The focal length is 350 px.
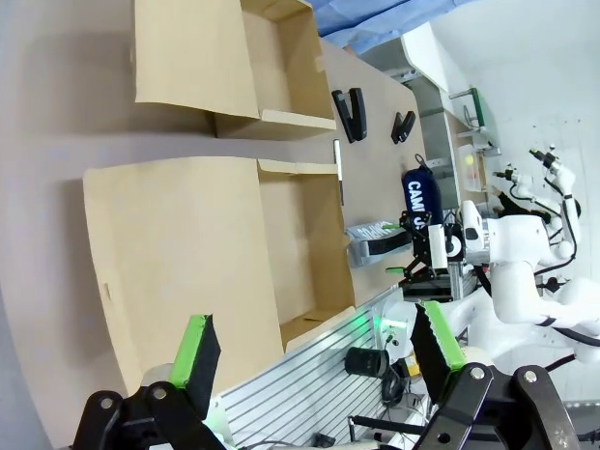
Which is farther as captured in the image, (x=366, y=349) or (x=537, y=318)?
(x=366, y=349)

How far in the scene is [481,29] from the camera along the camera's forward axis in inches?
81.33

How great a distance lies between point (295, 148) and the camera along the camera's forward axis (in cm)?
60.6

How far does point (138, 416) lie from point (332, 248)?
0.511 metres

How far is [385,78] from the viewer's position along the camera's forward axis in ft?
3.198

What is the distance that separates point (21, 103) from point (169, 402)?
35.7 centimetres

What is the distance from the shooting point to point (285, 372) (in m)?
0.738

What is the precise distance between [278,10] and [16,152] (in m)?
0.482

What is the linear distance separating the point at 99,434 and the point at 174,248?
26.6 centimetres

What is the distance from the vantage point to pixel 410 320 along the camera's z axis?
1032 millimetres

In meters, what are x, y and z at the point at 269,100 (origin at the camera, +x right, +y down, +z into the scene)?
(-0.051, -0.208, 0.561)

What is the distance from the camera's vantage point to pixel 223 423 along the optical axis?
574mm

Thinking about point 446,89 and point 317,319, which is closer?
point 317,319

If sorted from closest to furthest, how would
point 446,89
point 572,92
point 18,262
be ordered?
point 18,262
point 446,89
point 572,92

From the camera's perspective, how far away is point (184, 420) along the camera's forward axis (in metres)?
0.078

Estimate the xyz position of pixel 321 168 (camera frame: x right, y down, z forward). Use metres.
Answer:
(0.032, -0.086, 0.526)

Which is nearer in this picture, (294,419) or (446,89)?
(294,419)

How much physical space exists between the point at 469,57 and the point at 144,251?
298.8 centimetres

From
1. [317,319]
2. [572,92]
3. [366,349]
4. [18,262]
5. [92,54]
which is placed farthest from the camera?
[572,92]

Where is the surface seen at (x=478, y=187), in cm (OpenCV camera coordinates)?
(125.4, -26.3, 223.6)

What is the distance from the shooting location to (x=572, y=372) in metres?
2.236

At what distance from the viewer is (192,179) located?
34.7 cm

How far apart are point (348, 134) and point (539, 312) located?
55.5 cm
